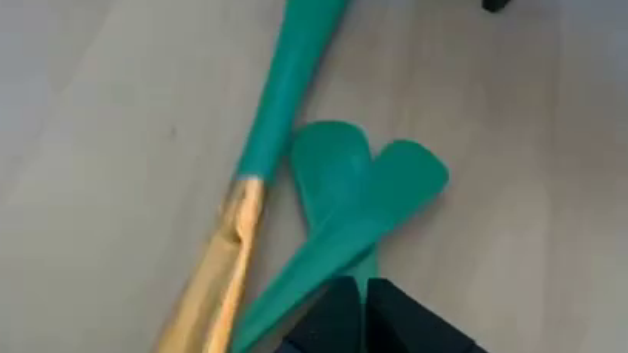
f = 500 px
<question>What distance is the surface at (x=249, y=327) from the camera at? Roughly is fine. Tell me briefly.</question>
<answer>I'd estimate 115 mm.</answer>
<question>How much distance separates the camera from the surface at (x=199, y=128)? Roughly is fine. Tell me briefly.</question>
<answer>Close to 144 mm.</answer>
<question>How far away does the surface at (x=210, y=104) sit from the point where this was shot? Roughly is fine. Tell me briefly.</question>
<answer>Maybe 148 mm.</answer>
